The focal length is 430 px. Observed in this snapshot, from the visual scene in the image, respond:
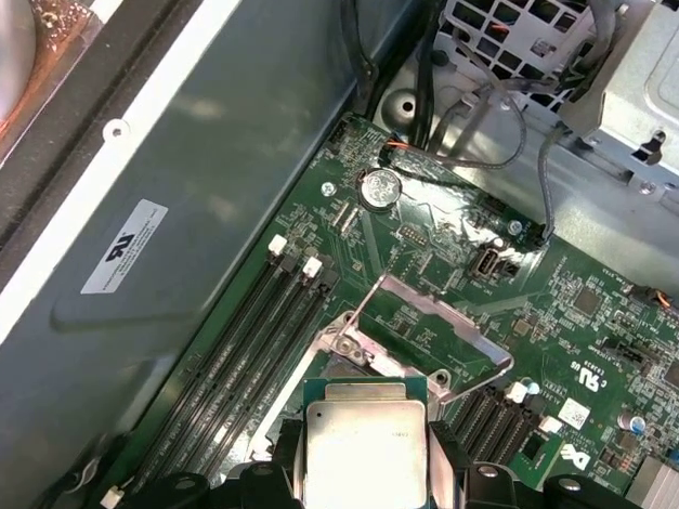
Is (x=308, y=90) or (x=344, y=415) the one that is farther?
(x=308, y=90)

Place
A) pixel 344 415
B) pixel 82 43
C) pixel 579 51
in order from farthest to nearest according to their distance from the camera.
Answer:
pixel 82 43 > pixel 579 51 > pixel 344 415

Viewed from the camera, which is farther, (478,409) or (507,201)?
(507,201)

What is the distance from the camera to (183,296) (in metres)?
0.18

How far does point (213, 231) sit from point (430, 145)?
138 millimetres

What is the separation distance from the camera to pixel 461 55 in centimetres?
24.2

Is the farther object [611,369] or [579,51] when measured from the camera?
[611,369]

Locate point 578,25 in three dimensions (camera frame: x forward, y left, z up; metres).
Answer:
(0.179, -0.101, 0.097)

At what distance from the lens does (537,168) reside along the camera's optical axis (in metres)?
0.24

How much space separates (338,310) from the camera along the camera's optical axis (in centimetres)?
22.3

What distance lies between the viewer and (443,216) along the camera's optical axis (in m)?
0.23

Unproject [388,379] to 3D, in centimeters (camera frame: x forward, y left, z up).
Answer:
(15.6, -1.8, -4.6)

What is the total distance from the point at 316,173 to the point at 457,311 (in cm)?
10.5

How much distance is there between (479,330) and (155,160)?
0.17 m

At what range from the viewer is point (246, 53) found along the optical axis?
116 millimetres

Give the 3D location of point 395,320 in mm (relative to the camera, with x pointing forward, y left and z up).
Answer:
(222, -29, -34)

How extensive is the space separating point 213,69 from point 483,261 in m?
0.16

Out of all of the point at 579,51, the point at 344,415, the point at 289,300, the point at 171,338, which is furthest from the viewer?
the point at 289,300

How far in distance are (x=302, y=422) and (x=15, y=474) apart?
98 millimetres

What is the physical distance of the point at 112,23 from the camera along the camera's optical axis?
3.15 inches

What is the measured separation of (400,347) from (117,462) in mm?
156

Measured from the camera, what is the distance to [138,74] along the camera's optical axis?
8.0 centimetres

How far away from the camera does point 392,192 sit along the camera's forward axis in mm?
224
